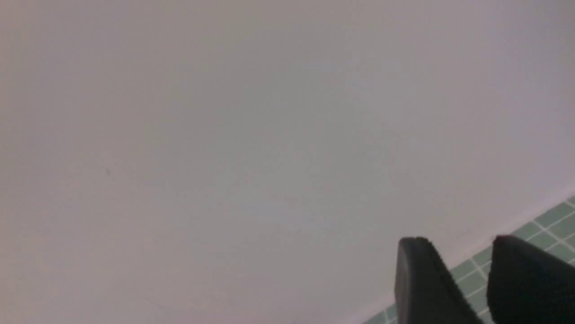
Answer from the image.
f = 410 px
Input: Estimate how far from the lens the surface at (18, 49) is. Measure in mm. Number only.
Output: 460
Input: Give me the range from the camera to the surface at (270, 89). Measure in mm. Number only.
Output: 496
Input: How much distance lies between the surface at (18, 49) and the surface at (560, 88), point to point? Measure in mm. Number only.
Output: 635
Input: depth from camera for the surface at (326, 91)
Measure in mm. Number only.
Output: 504
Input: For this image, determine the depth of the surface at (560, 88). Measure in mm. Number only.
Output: 494
